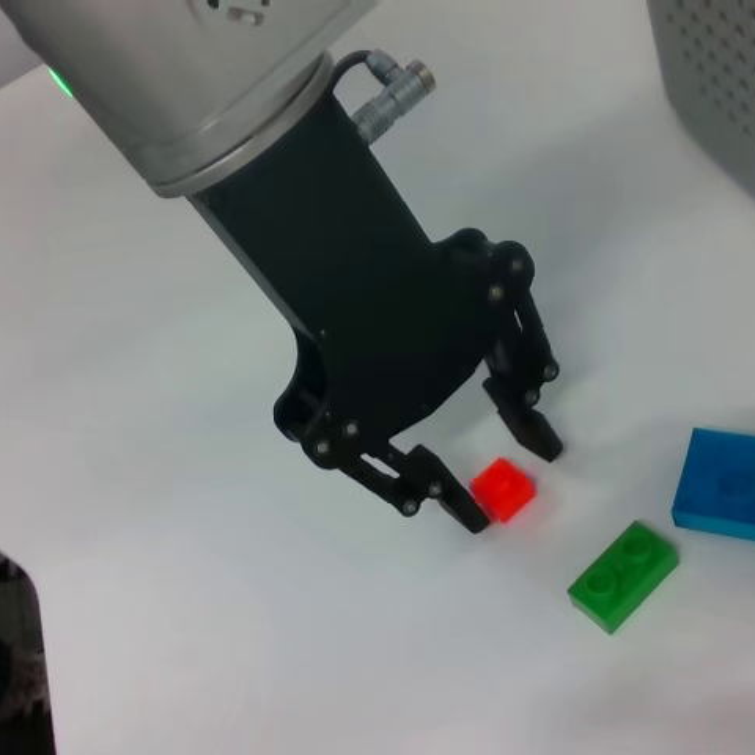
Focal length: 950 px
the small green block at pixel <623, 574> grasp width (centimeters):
1.7
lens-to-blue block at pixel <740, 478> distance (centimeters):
28.7
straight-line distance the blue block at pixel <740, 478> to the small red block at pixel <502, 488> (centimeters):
7.4
